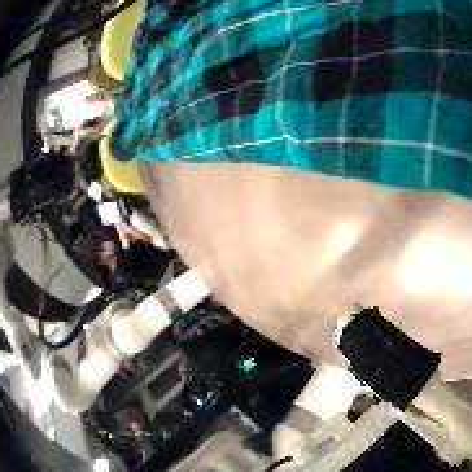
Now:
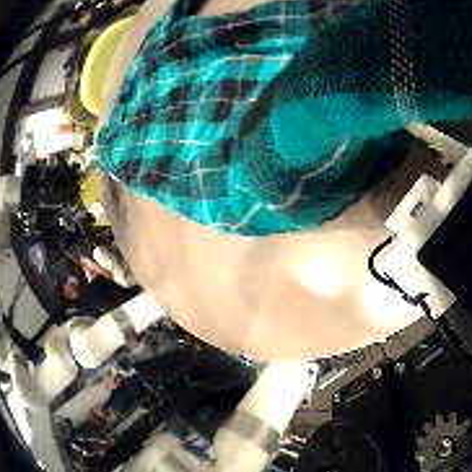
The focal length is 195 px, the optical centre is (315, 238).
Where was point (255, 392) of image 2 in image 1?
[311, 391]
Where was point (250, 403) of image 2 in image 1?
[306, 400]
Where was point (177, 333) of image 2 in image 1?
[225, 309]
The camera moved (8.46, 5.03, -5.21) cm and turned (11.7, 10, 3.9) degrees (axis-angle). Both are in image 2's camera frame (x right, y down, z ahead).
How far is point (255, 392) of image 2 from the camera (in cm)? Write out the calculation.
In image 1: (311, 391)
Lens distortion: too large to triangulate
Depth ≈ 28.9 cm
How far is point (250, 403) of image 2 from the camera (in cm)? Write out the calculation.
In image 1: (306, 400)
Lens distortion: too large to triangulate
Depth ≈ 26.6 cm
